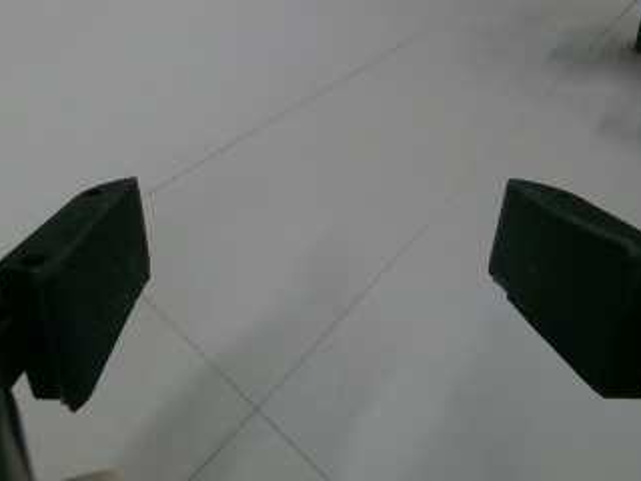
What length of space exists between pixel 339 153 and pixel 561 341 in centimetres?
14.8

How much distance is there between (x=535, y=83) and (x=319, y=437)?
0.28 metres

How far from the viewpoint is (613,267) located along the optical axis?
73mm

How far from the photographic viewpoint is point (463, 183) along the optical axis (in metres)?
0.22

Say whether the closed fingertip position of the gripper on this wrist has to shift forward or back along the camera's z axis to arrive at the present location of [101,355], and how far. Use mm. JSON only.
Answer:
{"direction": "back", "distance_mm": 30}

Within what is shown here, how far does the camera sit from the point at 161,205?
173mm

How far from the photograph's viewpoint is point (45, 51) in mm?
219

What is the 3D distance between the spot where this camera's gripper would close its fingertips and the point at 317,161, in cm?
10.5

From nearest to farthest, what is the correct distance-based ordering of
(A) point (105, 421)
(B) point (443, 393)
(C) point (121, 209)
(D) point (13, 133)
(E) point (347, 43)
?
(C) point (121, 209), (A) point (105, 421), (B) point (443, 393), (D) point (13, 133), (E) point (347, 43)

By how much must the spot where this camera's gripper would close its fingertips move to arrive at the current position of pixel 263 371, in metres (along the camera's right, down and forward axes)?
(-0.016, 0.047, 0.033)

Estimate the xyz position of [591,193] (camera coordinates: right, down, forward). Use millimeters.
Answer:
(143, -25, 237)

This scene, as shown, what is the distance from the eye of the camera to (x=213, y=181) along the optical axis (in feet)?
0.61

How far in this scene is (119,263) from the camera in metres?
0.09

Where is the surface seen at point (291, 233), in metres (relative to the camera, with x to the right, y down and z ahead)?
(-0.012, -0.003, 0.178)

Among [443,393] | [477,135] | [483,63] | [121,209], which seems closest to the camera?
[121,209]

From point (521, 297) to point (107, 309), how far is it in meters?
0.08

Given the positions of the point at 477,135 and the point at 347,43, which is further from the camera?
the point at 347,43

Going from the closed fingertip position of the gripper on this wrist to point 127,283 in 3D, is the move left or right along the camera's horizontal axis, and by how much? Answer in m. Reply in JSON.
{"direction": "left", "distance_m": 0.038}

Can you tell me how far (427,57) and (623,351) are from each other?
0.26 metres

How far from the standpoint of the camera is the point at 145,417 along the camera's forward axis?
12.4cm

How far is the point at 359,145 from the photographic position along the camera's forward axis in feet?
0.72

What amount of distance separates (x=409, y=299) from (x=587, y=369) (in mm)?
93

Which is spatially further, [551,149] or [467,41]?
[467,41]

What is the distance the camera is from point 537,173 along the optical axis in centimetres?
23.8

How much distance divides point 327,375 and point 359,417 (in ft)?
0.05

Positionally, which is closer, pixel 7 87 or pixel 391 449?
pixel 391 449

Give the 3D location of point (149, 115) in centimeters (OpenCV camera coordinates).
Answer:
(-8.3, -6.0, 20.4)
